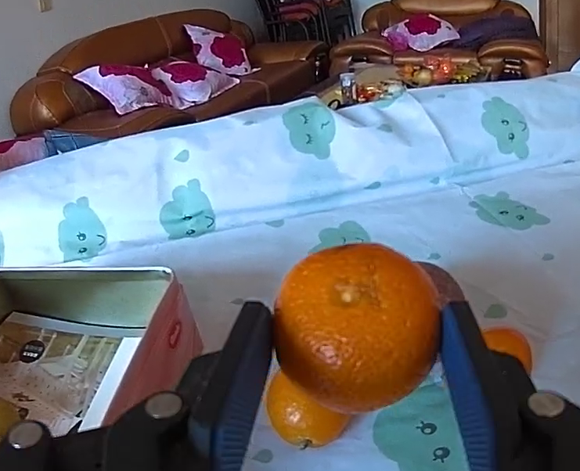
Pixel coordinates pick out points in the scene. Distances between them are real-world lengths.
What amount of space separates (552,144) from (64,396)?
0.431 metres

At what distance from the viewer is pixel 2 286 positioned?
27.2cm

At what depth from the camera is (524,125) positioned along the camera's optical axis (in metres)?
0.387

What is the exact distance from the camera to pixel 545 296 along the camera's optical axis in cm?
24.1

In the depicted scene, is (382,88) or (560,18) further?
(560,18)

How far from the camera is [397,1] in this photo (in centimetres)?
341.7

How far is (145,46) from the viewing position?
102.98 inches

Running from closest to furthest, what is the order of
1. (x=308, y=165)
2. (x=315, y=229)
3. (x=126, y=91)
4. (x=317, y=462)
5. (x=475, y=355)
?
(x=475, y=355), (x=317, y=462), (x=315, y=229), (x=308, y=165), (x=126, y=91)

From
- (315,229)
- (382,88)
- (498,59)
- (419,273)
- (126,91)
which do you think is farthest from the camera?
(498,59)

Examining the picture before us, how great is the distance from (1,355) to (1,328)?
23 millimetres

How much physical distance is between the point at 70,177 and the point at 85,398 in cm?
21.3

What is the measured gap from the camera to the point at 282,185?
376 mm

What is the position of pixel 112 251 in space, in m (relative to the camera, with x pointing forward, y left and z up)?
(0.357, 0.139, -0.014)

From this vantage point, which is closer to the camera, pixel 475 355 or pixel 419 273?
pixel 475 355

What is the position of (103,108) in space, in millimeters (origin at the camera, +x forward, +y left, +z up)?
(2164, 926, 596)

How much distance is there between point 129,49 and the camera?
99.16 inches

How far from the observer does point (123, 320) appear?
0.269m

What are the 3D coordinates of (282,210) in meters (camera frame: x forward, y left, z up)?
(0.373, 0.006, 0.020)

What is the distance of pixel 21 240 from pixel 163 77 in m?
2.217

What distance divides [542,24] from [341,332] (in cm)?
429.5

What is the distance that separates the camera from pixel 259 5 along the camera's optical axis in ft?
12.478

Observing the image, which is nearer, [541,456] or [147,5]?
[541,456]

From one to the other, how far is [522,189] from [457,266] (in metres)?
0.123
